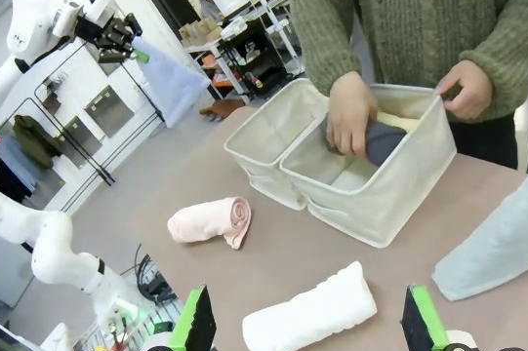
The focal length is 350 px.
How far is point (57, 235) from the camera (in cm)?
80.2
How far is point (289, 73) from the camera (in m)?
3.322
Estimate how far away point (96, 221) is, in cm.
336.2
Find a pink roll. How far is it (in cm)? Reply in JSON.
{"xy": [226, 217], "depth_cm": 76.3}
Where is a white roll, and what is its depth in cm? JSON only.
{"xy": [340, 303], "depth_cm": 50.1}
